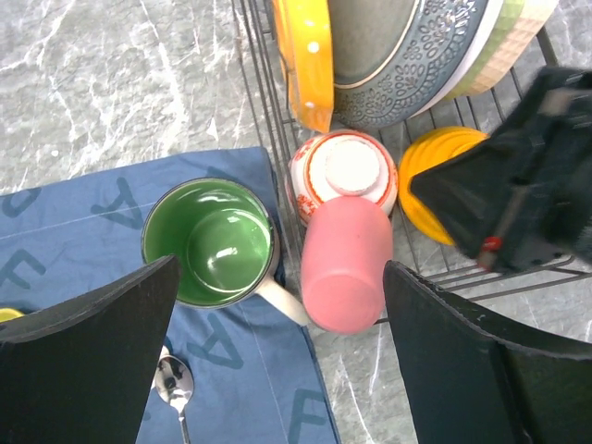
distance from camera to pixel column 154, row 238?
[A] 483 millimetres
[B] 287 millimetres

B

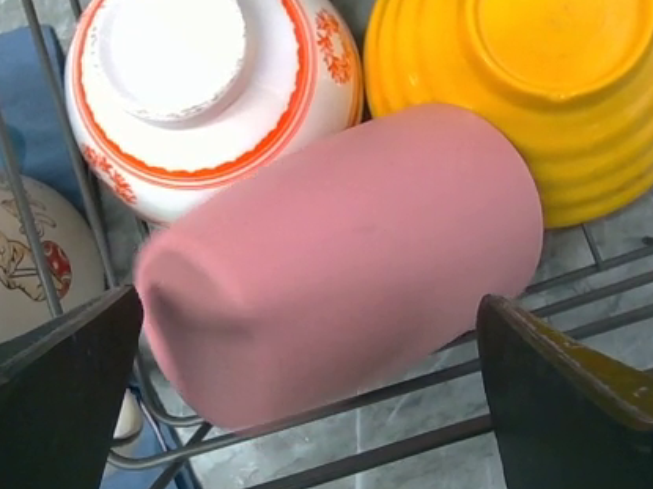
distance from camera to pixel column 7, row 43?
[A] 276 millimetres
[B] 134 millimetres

A

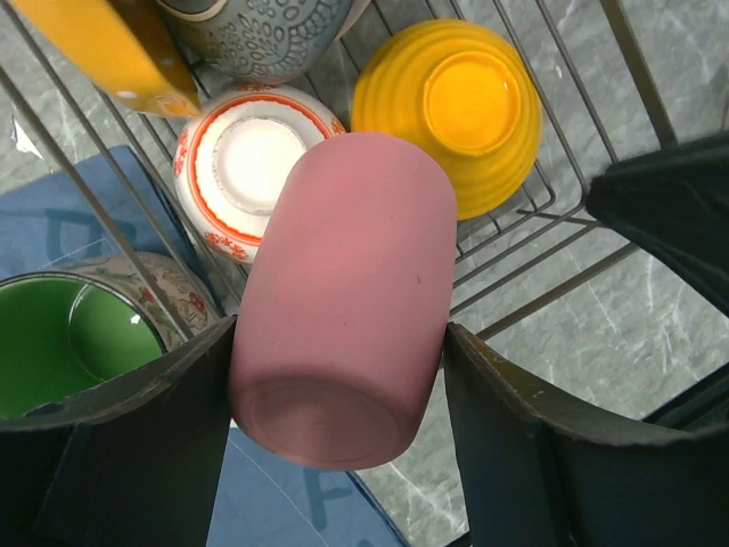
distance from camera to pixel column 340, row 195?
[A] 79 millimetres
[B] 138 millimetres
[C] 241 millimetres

B

